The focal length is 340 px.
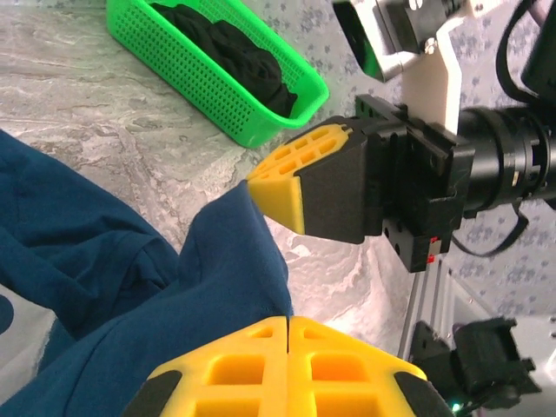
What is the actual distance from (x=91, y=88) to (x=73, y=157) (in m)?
0.128

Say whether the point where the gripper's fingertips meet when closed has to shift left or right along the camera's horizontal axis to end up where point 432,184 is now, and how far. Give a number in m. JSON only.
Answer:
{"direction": "right", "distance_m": 0.068}

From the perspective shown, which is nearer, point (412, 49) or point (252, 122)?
point (412, 49)

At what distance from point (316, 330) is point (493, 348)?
0.403 metres

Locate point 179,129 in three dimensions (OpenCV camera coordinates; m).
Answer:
(-0.149, -0.115, 0.493)

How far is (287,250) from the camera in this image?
0.478 metres

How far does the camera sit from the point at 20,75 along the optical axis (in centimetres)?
39.3

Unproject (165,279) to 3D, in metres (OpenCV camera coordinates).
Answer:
(-0.113, 0.068, 0.330)

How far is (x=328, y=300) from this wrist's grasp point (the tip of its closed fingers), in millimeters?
390

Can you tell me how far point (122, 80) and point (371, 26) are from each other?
445 mm

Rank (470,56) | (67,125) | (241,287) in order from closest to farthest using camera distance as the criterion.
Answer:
(241,287) < (67,125) < (470,56)

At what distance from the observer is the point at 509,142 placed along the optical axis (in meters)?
0.171

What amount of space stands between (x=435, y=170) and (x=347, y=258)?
40.7 centimetres

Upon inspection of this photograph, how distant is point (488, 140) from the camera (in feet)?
0.570

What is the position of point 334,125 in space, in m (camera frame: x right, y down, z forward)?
(0.030, -0.047, 0.193)

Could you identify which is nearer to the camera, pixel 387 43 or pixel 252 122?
pixel 387 43

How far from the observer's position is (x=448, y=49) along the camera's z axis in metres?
0.147

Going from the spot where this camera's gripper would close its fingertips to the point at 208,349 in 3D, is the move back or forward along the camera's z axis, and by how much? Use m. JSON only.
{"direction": "back", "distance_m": 0.021}

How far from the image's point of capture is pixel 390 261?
0.611 m

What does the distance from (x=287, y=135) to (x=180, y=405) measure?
2.074ft

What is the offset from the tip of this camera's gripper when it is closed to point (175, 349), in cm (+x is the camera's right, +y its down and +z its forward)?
(-4.3, 2.0, 4.0)

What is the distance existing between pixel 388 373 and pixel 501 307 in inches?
31.67

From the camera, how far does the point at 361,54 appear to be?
165 millimetres

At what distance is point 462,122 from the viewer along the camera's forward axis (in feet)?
0.585

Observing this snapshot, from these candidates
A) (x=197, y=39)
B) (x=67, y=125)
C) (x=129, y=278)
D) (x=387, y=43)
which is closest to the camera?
(x=387, y=43)

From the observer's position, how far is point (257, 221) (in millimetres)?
141
